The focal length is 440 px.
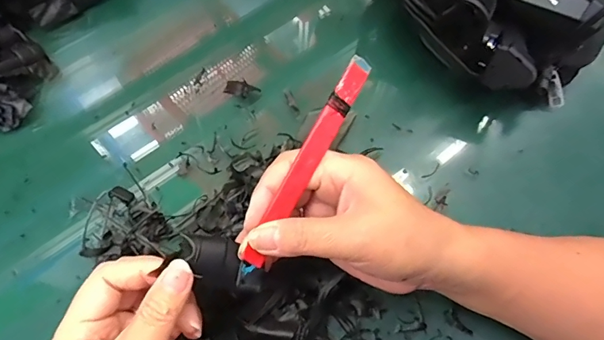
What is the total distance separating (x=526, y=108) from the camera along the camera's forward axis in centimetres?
44.0

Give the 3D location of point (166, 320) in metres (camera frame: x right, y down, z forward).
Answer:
(-0.071, 0.078, 0.231)

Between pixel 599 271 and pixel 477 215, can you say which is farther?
pixel 477 215

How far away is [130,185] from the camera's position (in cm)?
39.0

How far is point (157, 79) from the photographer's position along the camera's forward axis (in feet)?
2.731

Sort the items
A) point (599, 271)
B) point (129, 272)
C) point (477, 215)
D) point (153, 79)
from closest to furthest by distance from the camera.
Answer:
point (129, 272)
point (599, 271)
point (477, 215)
point (153, 79)

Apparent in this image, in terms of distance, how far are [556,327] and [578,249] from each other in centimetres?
5.4

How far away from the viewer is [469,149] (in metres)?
0.421

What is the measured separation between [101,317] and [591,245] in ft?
1.033

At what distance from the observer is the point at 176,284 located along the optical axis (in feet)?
0.772

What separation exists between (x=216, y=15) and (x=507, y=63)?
25.11 inches

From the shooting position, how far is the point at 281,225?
252 mm

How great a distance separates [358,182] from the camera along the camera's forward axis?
257mm

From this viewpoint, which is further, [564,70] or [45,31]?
[45,31]

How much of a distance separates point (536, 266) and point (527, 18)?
226 mm

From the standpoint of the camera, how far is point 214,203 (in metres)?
0.372

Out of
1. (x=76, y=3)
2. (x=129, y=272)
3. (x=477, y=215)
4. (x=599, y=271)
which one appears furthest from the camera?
(x=76, y=3)

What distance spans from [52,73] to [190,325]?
309mm

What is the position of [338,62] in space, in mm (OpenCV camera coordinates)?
(68, -200, 826)

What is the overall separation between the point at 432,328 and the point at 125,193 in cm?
27.1

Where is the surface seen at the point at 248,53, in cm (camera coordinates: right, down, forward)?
(-10.2, -22.4, 85.0)

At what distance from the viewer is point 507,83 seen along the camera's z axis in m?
0.375

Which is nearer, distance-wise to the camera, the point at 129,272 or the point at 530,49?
the point at 129,272
